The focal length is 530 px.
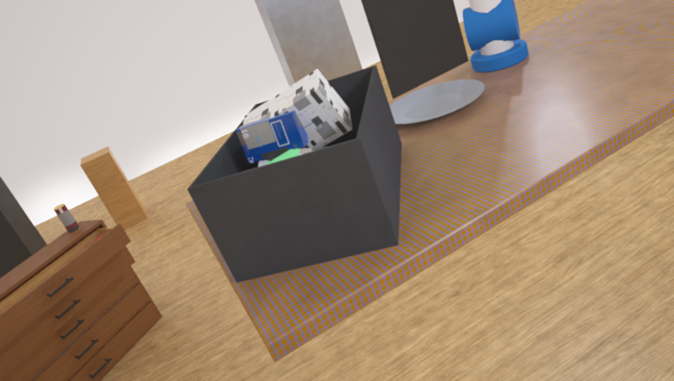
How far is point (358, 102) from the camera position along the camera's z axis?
105.4 centimetres

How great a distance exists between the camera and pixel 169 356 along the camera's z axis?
235.2cm

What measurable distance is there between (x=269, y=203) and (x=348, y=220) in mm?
113

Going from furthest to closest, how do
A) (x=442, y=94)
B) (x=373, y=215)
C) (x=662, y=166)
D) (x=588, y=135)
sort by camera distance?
(x=662, y=166), (x=442, y=94), (x=588, y=135), (x=373, y=215)

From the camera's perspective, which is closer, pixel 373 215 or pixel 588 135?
pixel 373 215

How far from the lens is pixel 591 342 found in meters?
1.63

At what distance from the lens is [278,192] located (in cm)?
73.8

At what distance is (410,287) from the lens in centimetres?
218.5

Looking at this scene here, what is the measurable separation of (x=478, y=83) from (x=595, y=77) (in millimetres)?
244

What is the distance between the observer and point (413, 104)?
4.150 feet

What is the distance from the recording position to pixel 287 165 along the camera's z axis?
2.352ft

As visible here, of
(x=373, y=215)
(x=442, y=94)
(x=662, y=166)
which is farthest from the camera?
(x=662, y=166)

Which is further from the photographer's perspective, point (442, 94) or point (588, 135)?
point (442, 94)

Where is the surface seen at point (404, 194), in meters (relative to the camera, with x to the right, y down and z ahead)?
(0.113, 0.006, 0.886)

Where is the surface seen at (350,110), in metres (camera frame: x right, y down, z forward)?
(0.028, -0.160, 1.063)

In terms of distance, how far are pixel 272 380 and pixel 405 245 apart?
1.43 m

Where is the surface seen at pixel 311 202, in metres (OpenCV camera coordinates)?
(-0.035, 0.016, 0.738)

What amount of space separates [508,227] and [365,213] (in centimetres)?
173.7

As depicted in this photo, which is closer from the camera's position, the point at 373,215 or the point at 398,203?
the point at 373,215

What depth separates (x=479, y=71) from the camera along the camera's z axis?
1308mm

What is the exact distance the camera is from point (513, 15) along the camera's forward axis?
122.3 centimetres

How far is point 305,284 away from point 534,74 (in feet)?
2.46

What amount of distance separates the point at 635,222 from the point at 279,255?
177.1cm
